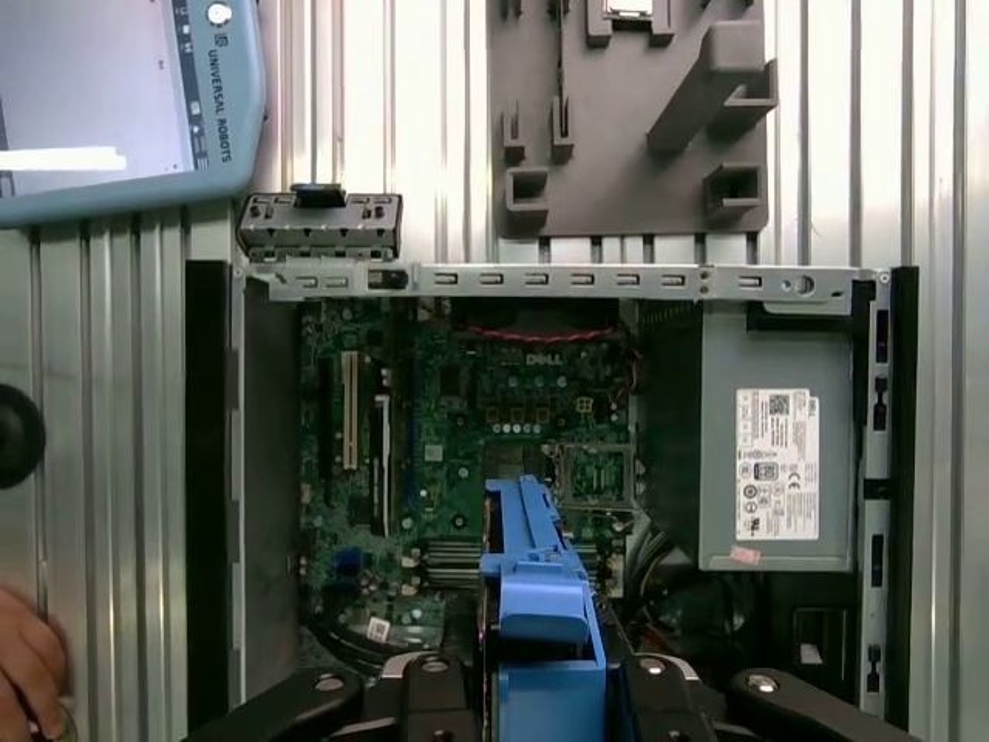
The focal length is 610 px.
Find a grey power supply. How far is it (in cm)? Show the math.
Pixel: (773, 450)
Edges: (746, 566), (750, 328)
Span in pixels = sqrt((750 - 746)**2 + (566 - 328)**2) = 238 px
Physical span ~ 12.2 cm
Distance from the camera = focal length * physical span / span in pixels = 610 * 12.2 / 238 = 31.3 cm
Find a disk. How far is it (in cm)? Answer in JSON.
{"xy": [541, 595], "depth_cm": 12.5}
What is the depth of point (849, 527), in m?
0.31
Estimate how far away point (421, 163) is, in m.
0.47
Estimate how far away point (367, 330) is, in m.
0.45
